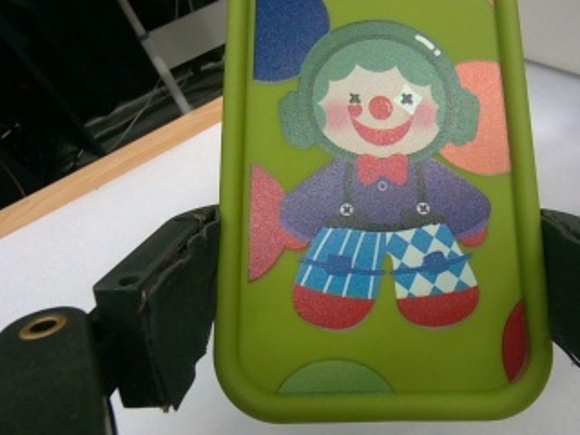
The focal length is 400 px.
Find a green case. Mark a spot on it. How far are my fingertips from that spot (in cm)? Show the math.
Where the fingertips would meet: at (374, 244), depth: about 11.4 cm
Green case: at (381, 321), depth: about 8.2 cm
Forward = object depth - fingertip depth = 8.2 - 11.4 = -3.2 cm
Right of the fingertips: about -0.1 cm
Down from the fingertips: about 1.4 cm
Straight-line distance = sqrt(forward^2 + right^2 + down^2) = sqrt((-3.2)^2 + (-0.1)^2 + 1.4^2) = 3.5 cm
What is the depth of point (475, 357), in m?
0.08
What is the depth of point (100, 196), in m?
0.36
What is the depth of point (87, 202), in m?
0.35
